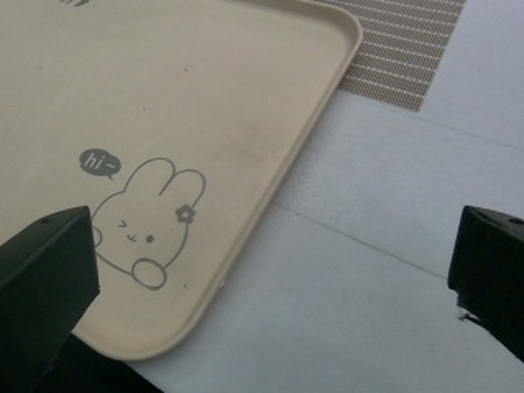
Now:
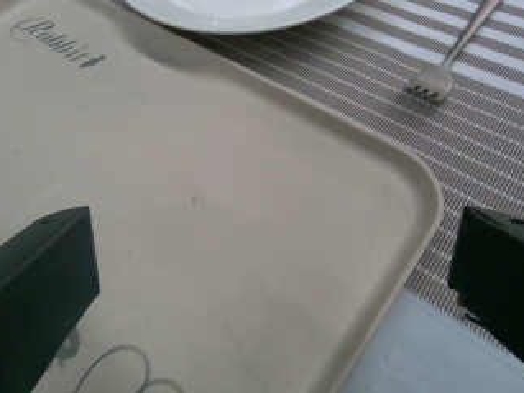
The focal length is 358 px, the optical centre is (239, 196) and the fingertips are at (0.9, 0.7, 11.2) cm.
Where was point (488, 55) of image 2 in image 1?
out of view
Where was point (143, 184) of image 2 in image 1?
[145, 67]
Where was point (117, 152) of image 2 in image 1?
[120, 52]
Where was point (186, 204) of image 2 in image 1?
[181, 73]
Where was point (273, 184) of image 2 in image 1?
[242, 50]
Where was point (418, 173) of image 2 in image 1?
[345, 21]
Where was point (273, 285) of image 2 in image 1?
[253, 105]
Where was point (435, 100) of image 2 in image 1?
out of view
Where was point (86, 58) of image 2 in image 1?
out of view
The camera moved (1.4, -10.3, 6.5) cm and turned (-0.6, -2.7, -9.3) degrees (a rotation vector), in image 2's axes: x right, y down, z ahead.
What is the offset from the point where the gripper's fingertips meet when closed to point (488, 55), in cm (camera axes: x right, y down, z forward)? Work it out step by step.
In image 1: out of view, so can't triangulate
Depth by eye ~ 24.0 cm
Right of the camera ~ 16.9 cm
Down from the camera ~ -9.6 cm
Offset = (right, down, depth) - fingertips = (16.9, -9.6, 24.0) - (0.9, 0.7, 11.2) = (16.0, -10.3, 12.8) cm
Between the fingers? no
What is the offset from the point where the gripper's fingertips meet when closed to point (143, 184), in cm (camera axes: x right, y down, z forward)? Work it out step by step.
In image 1: (145, 67)
Lens distortion: small
Corrected for the turn = (145, 67) rotated by (0.6, 2.7, 9.3) degrees = (185, 52)
Disparity in y = 52 - 184 = -132 px
Pixels from centre = 52 - 196 = -144 px
Depth = (focal length * move down - pixels from centre * move ahead) / disparity = (358 * (-10.3) - (-144) * 6.5) / (-132) = (-3687.4 - (-936)) / (-132) = -2751.4 / (-132) = 20.8 cm
Right of the camera = (x - centre x) * depth / focal length = (143 - 239) * 20.8 / 358 = -5.6 cm
Down from the camera = (y - centre y) * depth / focal length = (184 - 196) * 20.8 / 358 = -0.7 cm
Offset = (right, down, depth) - fingertips = (-5.6, -0.7, 20.8) - (0.9, 0.7, 11.2) = (-6.5, -1.4, 9.6) cm
Between the fingers? no
